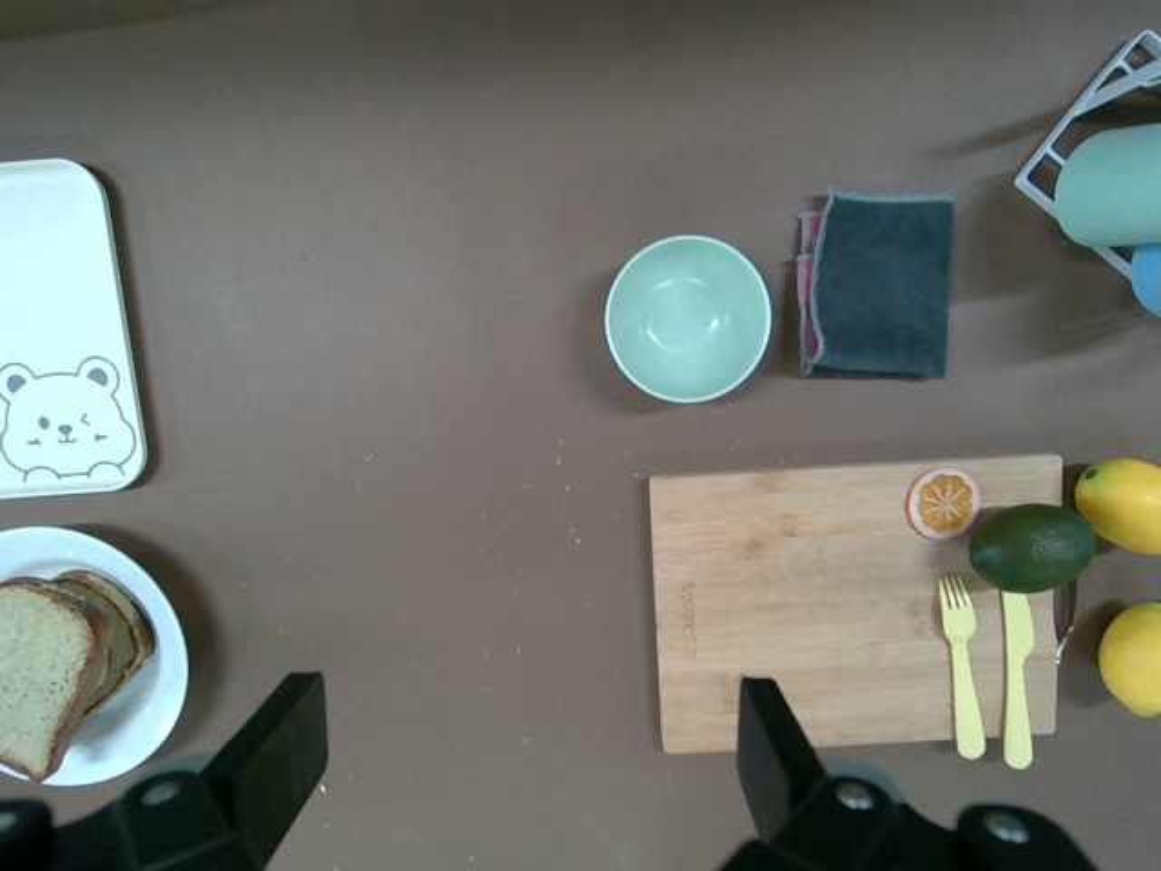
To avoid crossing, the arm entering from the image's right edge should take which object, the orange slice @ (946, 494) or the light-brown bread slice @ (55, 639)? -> the orange slice
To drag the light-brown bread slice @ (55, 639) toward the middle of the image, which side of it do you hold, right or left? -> right
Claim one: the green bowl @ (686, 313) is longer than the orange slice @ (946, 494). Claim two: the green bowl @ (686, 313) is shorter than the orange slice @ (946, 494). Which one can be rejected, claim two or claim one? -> claim two
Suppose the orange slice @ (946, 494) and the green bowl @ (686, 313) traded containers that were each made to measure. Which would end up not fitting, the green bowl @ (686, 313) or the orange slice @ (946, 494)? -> the green bowl
